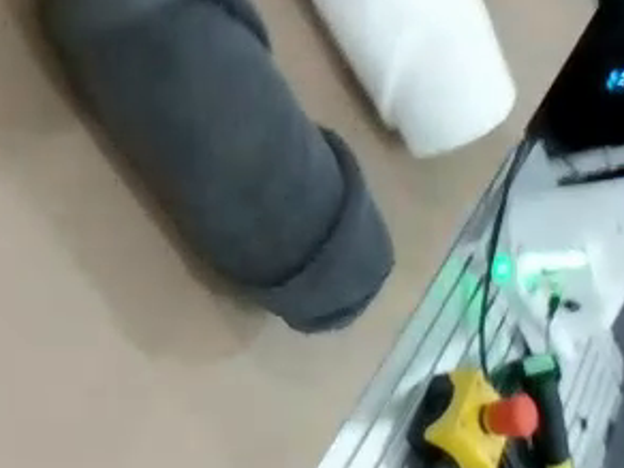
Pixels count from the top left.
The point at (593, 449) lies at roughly 97.4cm from the camera.
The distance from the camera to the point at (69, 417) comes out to 30.0cm.
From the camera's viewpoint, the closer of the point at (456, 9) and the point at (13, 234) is the point at (13, 234).
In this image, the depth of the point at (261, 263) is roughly 33.1cm.
